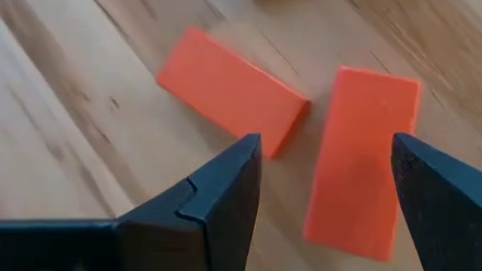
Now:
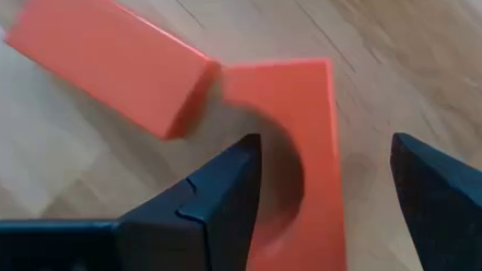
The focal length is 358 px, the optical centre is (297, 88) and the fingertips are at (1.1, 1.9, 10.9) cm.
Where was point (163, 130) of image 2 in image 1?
[270, 153]
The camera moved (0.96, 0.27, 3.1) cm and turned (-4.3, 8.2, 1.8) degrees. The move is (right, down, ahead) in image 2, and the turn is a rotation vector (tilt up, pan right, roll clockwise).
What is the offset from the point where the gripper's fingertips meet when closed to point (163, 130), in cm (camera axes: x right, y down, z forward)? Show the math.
Same point in image 1: (270, 153)
Lens distortion: small
Without the rotation = (270, 153) rotated by (4.3, -8.2, -1.8) degrees = (220, 128)
Disparity in x = 220 - 163 = 57 px
Pixels from centre = 220 - 297 = -77 px
Depth = (focal length · move right - pixels from centre · move ahead) / disparity = (358 · 0.96 - (-77) · 3.1) / 57 = (343.68 - (-238.7)) / 57 = 582.38 / 57 = 10.2 cm
Right of the camera = (x - centre x) · depth / focal length = (163 - 297) · 10.2 / 358 = -3.8 cm
Down from the camera = (y - centre y) · depth / focal length = (130 - 88) · 10.2 / 358 = 1.2 cm
Offset = (right, down, depth) - fingertips = (-3.8, 1.2, 10.2) - (1.1, 1.9, 10.9) = (-4.9, -0.7, -0.7) cm
Would the fingertips close on that exact spot? maybe
